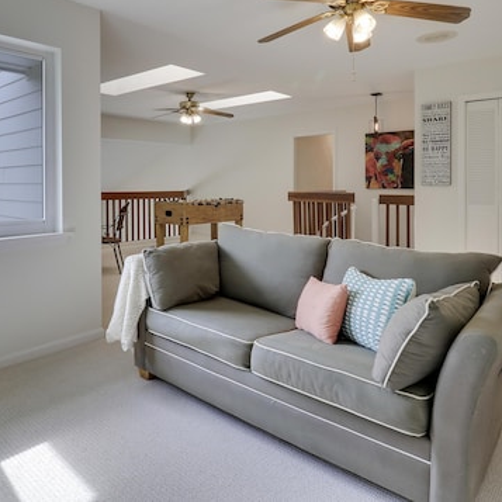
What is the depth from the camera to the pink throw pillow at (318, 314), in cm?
206.1
